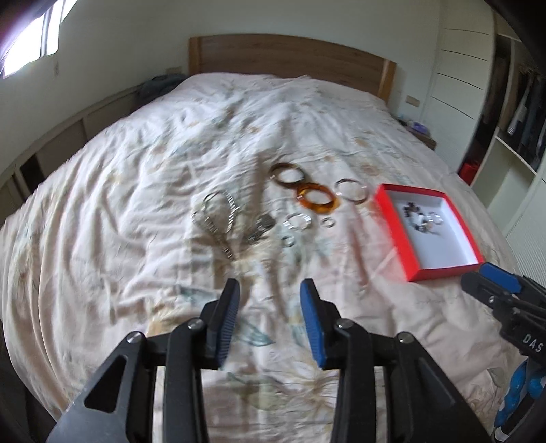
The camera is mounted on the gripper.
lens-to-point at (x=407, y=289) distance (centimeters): 25.9
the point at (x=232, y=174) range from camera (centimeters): 37.0
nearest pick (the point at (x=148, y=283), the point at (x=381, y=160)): point at (x=148, y=283)
